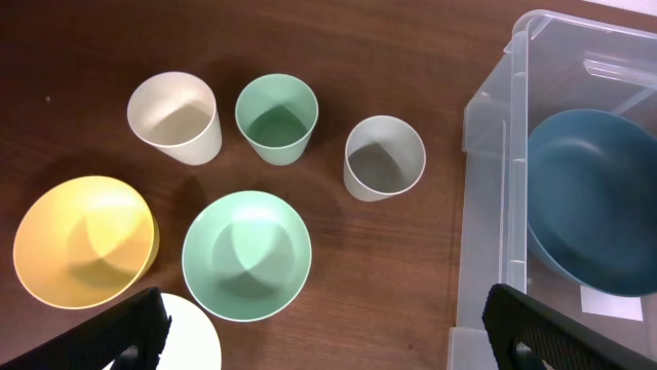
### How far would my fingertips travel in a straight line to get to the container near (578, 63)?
389 millimetres.

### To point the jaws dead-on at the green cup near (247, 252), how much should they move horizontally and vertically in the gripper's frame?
Left: 87 millimetres and down: 149 millimetres.

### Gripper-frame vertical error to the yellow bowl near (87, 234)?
Down: 126 millimetres.

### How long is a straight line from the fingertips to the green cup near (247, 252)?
278 millimetres.

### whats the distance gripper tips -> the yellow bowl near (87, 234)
356 millimetres.

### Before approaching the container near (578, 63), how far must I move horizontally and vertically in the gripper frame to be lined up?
Right: 256 millimetres and up: 36 millimetres.

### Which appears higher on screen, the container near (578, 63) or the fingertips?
The container near (578, 63).

